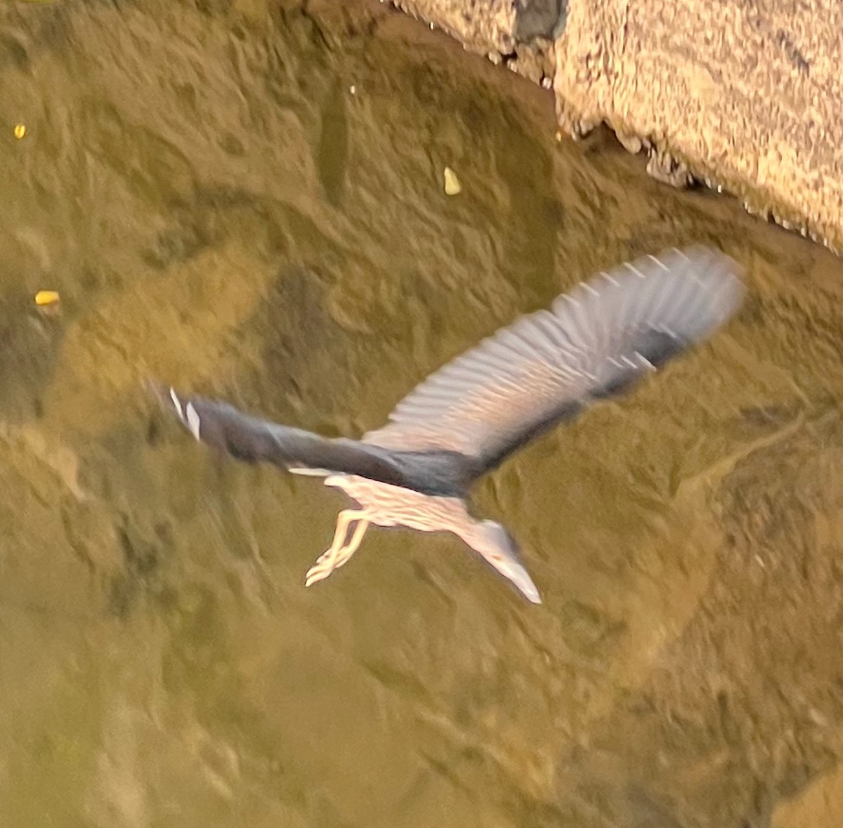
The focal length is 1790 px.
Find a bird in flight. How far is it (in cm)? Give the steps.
Location: (490, 406)
Opposite edges: (233, 456), (739, 284)
Size in pixels = sqrt((739 - 233)^2 + (456 - 284)^2) = 534 px
Actual size ≈ 48.0 cm
Depth = focal length * actual size / size in pixels = 1790 * 48.0 / 534 = 160.9 cm
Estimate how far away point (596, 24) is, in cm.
225.7
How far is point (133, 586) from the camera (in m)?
1.933
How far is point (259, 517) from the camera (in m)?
1.985
